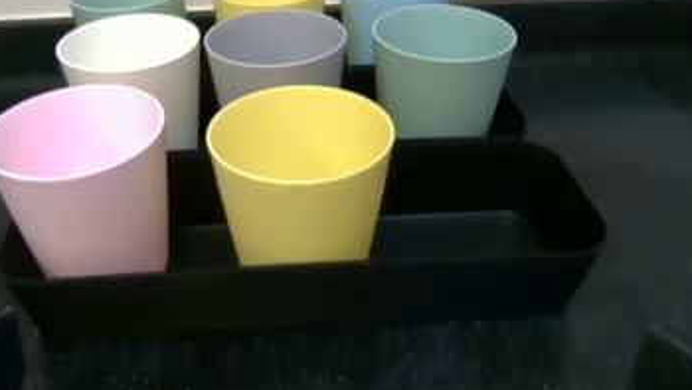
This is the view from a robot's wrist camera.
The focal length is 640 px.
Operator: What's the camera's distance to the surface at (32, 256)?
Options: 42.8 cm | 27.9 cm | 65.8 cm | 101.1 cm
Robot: 27.9 cm
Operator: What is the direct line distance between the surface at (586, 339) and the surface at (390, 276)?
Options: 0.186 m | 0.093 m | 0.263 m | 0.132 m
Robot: 0.093 m
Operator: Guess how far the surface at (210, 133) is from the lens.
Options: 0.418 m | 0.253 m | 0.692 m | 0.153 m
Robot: 0.253 m
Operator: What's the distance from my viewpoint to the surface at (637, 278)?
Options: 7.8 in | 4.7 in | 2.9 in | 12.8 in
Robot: 12.8 in
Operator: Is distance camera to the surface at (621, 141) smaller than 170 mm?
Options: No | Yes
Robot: No
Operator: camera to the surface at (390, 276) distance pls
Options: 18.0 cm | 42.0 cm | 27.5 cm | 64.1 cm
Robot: 27.5 cm
